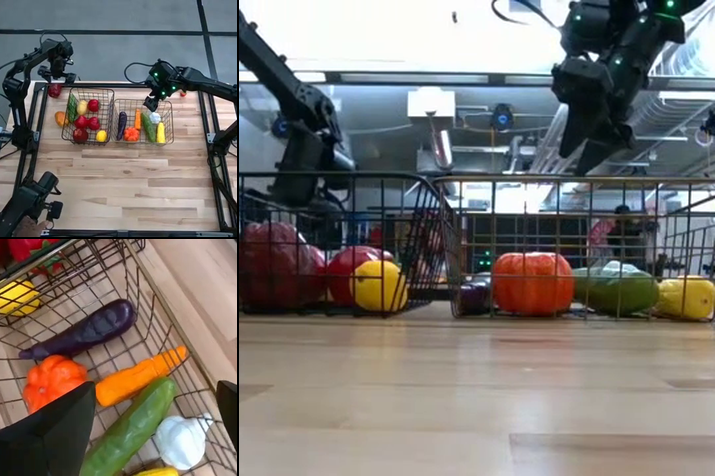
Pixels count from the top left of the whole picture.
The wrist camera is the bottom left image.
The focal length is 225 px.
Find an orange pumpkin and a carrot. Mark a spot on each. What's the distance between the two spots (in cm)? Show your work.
Orange pumpkin: pixel (52, 380), depth ≈ 25.1 cm
Carrot: pixel (138, 376), depth ≈ 26.8 cm
Offset across the image ≈ 9.7 cm
Depth offset = 26.8 − 25.1 = 1.7 cm
Total distance = √(offset across the image² + depth offset²) = √(9.7² + 1.7²) = 9.8 cm
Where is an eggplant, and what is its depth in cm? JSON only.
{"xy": [83, 329], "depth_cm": 28.2}
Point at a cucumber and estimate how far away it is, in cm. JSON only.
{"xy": [131, 424], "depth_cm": 25.4}
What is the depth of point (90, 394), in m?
0.095
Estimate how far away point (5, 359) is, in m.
0.326
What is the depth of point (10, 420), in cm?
31.8
